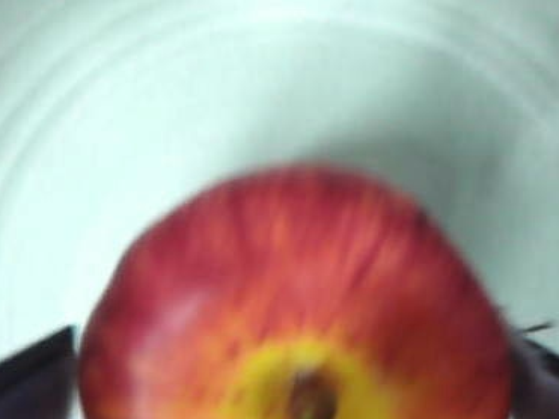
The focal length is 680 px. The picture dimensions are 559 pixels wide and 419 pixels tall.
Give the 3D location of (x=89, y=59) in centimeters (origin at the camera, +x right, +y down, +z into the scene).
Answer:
(-4.4, -3.5, 15.8)

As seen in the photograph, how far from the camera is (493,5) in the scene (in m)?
0.15

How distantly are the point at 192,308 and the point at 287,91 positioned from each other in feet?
0.27

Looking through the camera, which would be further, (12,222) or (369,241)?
(12,222)

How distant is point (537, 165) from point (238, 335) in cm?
9.6

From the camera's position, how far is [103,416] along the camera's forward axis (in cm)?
9.9

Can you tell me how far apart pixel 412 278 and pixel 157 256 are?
3.7 centimetres

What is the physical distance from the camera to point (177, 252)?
0.319 feet

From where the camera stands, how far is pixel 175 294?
95 millimetres

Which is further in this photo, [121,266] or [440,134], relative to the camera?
[440,134]

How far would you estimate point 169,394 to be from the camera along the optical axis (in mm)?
94

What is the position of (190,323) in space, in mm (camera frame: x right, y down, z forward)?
(-12, 16, 94)

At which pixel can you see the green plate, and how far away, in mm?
(297,51), 163 mm

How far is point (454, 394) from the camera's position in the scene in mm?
96

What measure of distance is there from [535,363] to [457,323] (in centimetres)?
2.8

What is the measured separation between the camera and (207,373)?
0.09 metres

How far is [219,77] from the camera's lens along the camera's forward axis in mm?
164

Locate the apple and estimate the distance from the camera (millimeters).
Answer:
(297, 368), 92 millimeters
